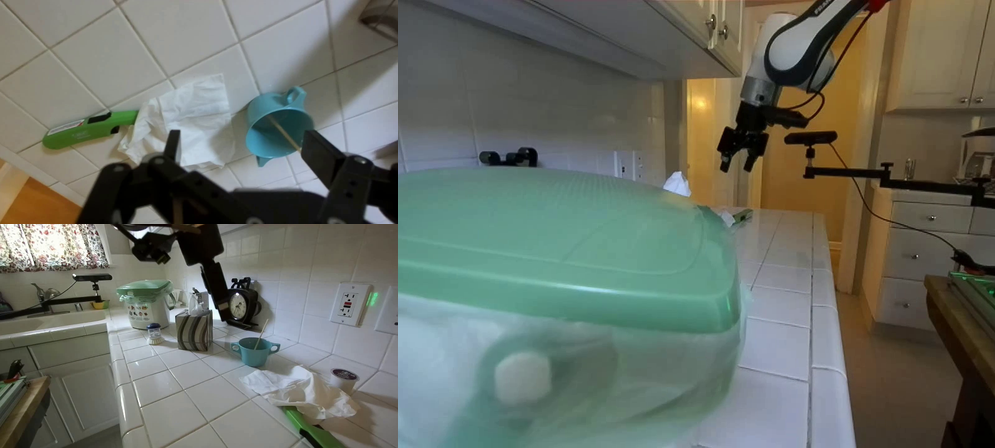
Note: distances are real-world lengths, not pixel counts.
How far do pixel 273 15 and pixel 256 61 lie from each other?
0.205 feet

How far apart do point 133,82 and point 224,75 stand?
13.3cm

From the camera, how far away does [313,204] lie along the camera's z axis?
0.289 feet

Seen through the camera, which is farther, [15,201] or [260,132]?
[15,201]

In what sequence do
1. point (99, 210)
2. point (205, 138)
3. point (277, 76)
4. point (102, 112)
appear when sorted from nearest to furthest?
point (99, 210) → point (277, 76) → point (102, 112) → point (205, 138)

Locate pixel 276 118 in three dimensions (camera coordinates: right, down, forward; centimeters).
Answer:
(12.2, 0.9, 36.7)

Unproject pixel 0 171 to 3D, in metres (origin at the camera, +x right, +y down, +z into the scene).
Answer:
(-1.105, 0.323, 1.263)

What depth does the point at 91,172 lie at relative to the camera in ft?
1.49

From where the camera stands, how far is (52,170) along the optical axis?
17.42 inches

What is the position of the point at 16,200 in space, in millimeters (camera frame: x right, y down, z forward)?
(-1054, 505, 1311)

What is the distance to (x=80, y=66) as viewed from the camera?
1.026ft

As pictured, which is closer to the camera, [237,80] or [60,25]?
[60,25]

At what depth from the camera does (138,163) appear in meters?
0.43

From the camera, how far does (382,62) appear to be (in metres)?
0.33

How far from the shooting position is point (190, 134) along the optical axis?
40.0cm

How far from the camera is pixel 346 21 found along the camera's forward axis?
291 mm

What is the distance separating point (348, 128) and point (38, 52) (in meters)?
0.50

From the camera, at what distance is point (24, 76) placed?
0.32 m

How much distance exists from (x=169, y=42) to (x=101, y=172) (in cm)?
22.7

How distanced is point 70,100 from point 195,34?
0.699 ft

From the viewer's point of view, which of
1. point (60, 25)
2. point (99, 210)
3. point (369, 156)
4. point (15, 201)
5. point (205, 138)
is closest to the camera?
point (99, 210)

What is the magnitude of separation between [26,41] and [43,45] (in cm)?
2.0

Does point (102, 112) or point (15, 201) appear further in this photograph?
point (15, 201)
